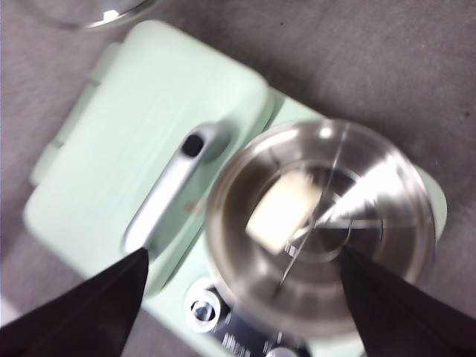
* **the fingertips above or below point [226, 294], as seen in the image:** above
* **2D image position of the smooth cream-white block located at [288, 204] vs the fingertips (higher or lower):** higher
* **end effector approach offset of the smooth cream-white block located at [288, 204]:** 0.12 m
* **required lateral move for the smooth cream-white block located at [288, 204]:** right
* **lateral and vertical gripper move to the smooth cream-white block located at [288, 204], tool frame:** 0.03 m right and 0.04 m down
